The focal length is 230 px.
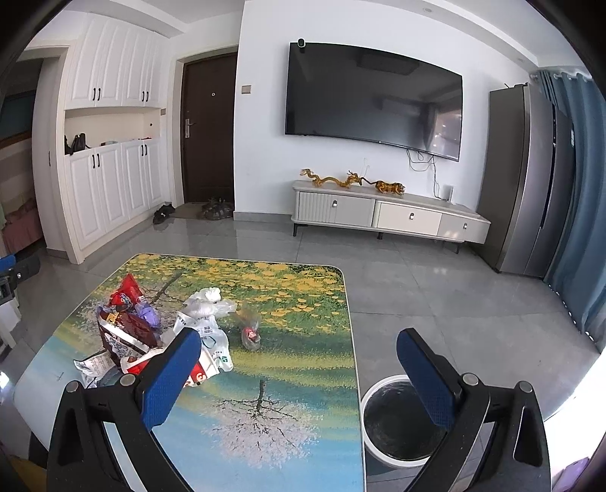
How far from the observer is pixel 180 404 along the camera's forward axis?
0.763ft

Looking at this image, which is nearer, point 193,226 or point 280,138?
point 280,138

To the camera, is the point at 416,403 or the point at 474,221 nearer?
the point at 416,403

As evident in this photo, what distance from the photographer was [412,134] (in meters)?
1.576

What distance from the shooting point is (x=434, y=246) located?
1918 millimetres

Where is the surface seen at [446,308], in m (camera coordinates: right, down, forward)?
(0.852, 0.259, 1.136)

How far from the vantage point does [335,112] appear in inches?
62.04

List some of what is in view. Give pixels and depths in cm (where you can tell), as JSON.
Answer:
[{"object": "fridge", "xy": [530, 181]}, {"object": "white bin", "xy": [394, 420], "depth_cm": 49.5}, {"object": "clear crumpled wrapper", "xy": [250, 329]}, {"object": "grey tiled floor", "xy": [435, 287], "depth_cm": 132.3}, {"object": "TV stand", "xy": [390, 215], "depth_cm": 171.3}]

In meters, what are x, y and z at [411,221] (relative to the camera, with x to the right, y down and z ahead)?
(0.909, -0.343, 1.714)

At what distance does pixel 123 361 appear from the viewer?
216mm

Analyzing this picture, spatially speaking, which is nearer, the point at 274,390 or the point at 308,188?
the point at 274,390

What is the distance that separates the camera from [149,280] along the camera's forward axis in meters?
0.471

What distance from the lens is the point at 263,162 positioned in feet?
6.206

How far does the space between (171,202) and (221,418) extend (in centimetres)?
295.3

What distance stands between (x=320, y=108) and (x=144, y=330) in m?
1.907

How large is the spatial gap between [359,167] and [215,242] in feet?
4.400

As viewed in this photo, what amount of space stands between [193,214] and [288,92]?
1.596 meters

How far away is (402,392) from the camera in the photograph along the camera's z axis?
1.635ft
